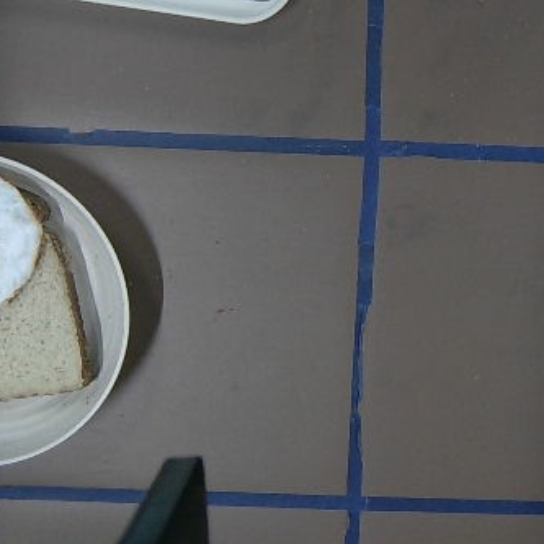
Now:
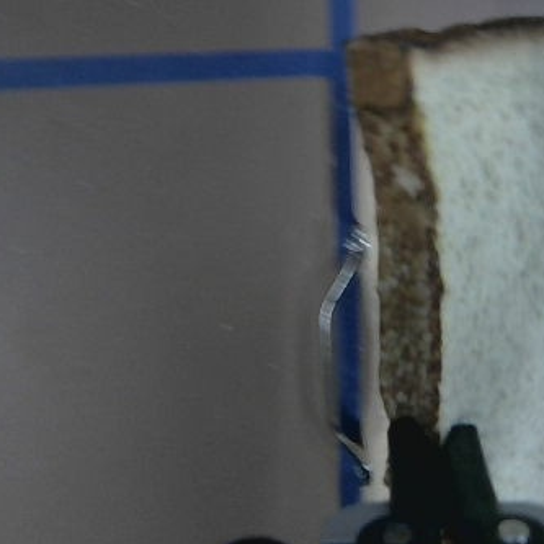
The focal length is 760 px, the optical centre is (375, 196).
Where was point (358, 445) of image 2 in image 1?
out of view
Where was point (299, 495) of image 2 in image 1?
out of view
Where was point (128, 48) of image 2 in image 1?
out of view
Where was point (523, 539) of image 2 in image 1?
on the gripper
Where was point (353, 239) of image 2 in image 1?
out of view
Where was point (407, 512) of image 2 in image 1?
on the gripper
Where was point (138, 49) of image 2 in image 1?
out of view
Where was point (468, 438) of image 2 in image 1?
on the gripper
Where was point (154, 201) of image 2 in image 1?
out of view
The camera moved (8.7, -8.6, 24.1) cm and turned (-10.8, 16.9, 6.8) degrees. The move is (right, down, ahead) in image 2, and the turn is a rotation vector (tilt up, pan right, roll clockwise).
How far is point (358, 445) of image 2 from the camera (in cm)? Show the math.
In image 1: out of view, so can't triangulate
Depth by eye ≈ 32.2 cm
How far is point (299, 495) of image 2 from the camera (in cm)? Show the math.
In image 1: out of view, so can't triangulate
Depth by eye ≈ 32.9 cm
